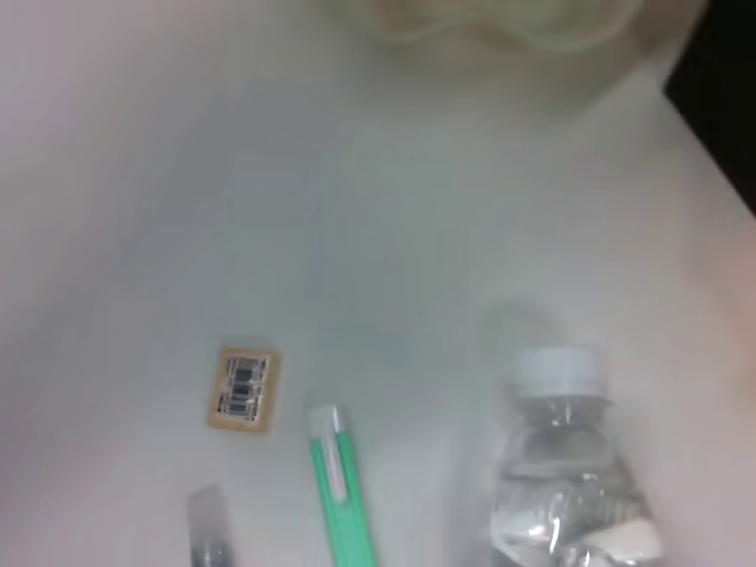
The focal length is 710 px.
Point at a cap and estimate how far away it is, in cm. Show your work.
Location: (552, 371)
Endpoints: (517, 372), (603, 372)
Apparent size = 603 - 517 = 86 px
Actual size ~ 3.2 cm
Distance from the camera = focal length * actual size / apparent size = 710 * 3.2 / 86 = 26.4 cm
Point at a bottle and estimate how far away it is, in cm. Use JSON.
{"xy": [568, 489], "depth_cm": 25.0}
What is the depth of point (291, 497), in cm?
27.6
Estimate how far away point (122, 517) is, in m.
0.280
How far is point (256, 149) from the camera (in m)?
0.328
